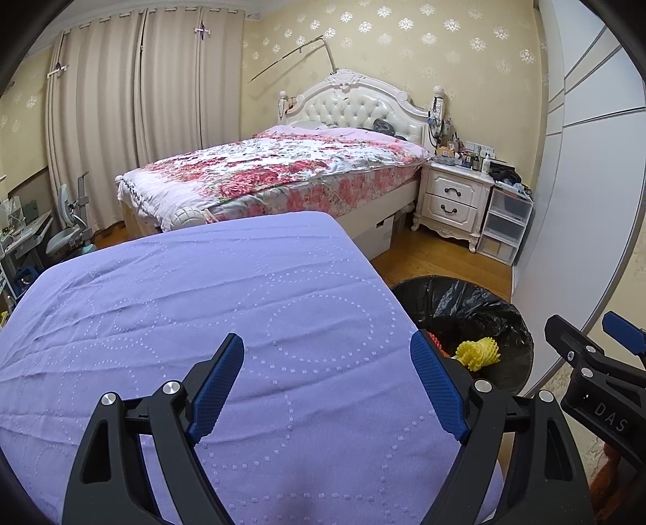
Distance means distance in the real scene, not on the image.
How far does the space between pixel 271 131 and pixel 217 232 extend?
2.268 m

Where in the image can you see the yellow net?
(479, 353)

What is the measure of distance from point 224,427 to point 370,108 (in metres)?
2.385

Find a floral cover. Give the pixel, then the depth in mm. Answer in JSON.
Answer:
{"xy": [274, 173], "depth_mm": 755}

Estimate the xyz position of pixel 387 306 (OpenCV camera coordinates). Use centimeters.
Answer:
(6.5, 3.7, 25.6)

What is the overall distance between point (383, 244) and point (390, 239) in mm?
83

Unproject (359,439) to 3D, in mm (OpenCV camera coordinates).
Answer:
(23, 118, 144)

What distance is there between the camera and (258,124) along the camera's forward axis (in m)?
2.827

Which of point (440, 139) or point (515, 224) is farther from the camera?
point (440, 139)

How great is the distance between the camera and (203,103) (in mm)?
2136

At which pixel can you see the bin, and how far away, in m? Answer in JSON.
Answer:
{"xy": [481, 302], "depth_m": 0.375}

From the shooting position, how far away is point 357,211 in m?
1.130

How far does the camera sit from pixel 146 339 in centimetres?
20.5

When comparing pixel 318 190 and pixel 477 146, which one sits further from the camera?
pixel 477 146

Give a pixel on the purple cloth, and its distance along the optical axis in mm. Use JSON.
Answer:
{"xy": [202, 290], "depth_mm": 274}

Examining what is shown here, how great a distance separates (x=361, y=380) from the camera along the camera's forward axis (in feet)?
0.608

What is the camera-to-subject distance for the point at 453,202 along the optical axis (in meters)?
1.524

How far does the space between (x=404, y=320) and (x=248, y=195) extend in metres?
0.572

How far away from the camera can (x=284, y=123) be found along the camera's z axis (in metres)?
2.521

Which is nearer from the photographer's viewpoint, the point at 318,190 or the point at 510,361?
the point at 510,361

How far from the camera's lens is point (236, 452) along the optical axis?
0.131 metres
